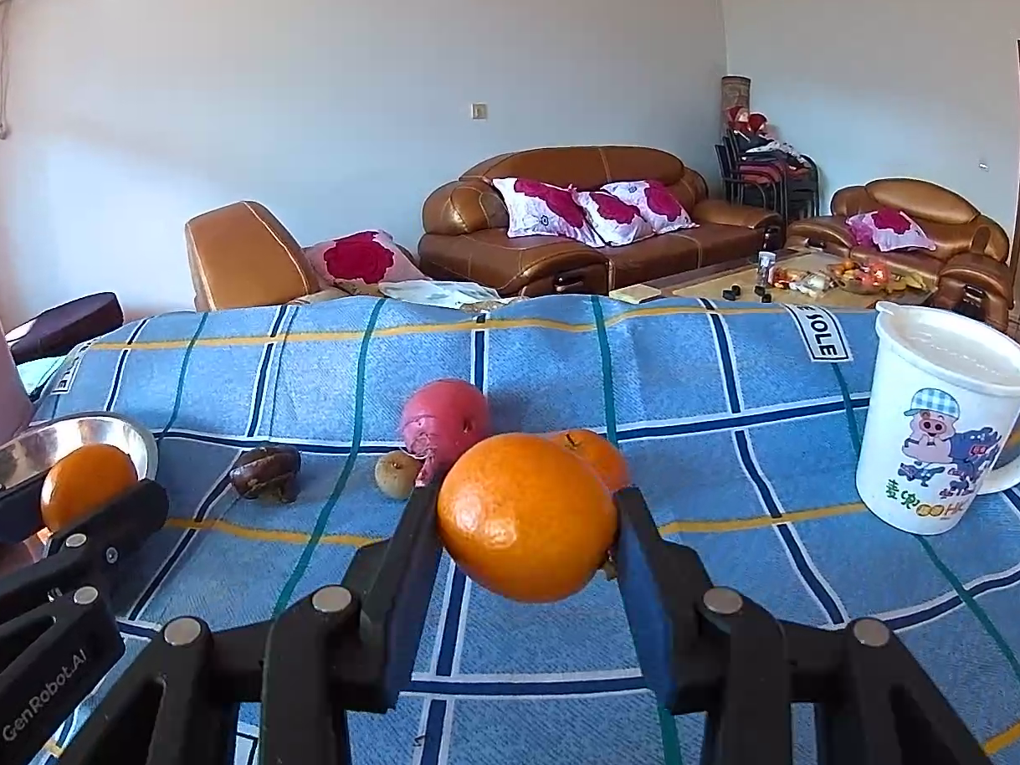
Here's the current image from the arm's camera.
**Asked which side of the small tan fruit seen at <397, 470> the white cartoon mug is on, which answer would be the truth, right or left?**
right

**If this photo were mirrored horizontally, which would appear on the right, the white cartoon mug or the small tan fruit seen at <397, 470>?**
the small tan fruit

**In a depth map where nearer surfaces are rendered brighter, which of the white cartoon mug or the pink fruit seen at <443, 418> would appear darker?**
the pink fruit

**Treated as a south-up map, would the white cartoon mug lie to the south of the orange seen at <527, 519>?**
yes

